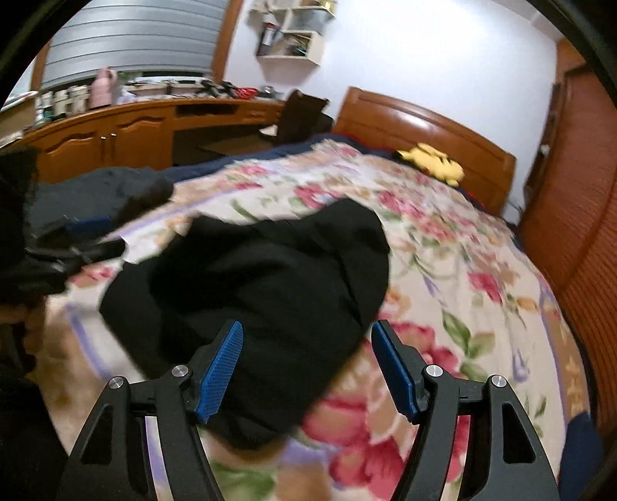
I'm wondering how far the point at [397, 74] is from the wooden desk seen at [127, 127].
(A) 69.6 in
(B) 108.0 in
(C) 167.6 in
A
How far away from the viewer does the point at [400, 321] sit?
(A) 12.5 in
(B) 25.9 in
A
Estimate the camera's range to the wooden desk seen at [127, 127].
(A) 10.2 in
(B) 28.7 in
(C) 17.1 in
B
Give me the depth of the point at [383, 71].
(A) 51.3 in
(B) 76.7 in
A
What distance separates the point at [417, 224] from the camera?
(A) 25.3 in
(B) 4.6 in
(C) 8.2 in
(D) 14.4 in
A
please estimate depth for the point at [175, 89]
(A) 81.9 in
(B) 41.5 in
B
